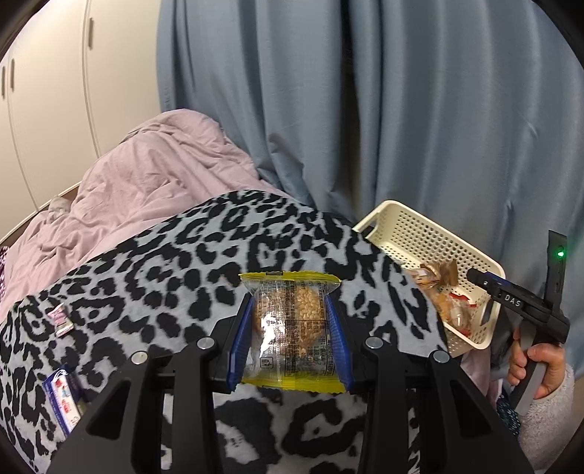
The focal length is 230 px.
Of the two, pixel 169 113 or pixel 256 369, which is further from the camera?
pixel 169 113

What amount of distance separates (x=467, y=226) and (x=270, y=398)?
44.8cm

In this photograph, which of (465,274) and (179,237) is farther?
(465,274)

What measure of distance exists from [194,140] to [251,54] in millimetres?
434

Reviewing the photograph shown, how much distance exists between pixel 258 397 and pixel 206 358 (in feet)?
0.394

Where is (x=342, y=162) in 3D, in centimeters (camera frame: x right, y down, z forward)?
(11.1, -16.4, 47.6)

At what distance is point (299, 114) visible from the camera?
0.508 meters

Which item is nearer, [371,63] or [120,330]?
[120,330]

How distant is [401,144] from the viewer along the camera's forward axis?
14.71 inches

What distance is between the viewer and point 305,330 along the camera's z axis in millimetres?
99

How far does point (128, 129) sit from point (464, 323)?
4.595ft

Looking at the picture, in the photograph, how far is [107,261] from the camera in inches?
9.08

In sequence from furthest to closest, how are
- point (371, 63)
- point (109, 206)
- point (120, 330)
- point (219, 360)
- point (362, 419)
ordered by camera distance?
point (109, 206), point (371, 63), point (120, 330), point (362, 419), point (219, 360)

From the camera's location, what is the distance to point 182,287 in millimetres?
222

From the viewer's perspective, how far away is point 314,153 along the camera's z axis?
19.25 inches

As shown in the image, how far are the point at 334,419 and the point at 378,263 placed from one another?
18.8 cm

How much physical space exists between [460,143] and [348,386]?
17.08 inches

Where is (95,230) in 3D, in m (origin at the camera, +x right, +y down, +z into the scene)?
(-0.556, -0.023, 0.469)

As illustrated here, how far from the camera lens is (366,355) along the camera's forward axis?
71 mm

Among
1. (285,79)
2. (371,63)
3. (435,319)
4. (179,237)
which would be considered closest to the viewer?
(435,319)

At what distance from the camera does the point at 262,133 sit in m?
0.634

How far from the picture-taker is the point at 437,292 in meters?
0.308

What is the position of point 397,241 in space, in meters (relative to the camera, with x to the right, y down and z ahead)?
(0.232, 0.009, 0.463)
